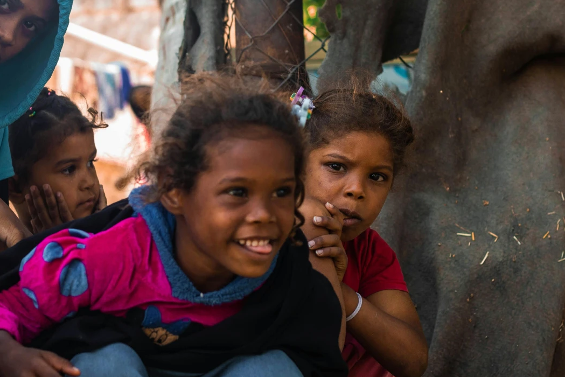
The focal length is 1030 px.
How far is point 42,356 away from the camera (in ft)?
6.95

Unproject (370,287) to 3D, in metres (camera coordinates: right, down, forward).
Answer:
(0.23, 0.26, 2.77)

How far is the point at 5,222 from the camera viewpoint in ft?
9.28

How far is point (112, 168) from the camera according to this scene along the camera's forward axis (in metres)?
12.1

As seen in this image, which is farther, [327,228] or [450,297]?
[450,297]

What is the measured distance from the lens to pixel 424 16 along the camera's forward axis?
135 inches

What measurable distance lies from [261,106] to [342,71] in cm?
118

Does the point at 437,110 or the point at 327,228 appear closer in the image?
the point at 327,228

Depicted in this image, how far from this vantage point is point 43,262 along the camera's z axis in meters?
2.24

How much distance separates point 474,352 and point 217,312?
3.99 ft

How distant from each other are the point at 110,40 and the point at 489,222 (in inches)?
446

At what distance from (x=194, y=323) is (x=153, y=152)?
399mm

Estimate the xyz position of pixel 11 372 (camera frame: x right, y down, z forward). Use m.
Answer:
(-0.54, 0.37, 2.08)

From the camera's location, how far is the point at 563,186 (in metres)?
3.31

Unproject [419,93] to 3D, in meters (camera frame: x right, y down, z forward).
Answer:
(0.44, -0.31, 3.33)

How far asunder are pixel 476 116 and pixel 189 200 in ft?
4.84

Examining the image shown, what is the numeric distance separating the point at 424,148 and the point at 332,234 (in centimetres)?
88

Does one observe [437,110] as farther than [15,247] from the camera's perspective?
Yes

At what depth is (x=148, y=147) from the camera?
2.44m

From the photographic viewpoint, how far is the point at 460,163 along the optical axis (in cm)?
343

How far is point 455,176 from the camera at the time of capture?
3420mm
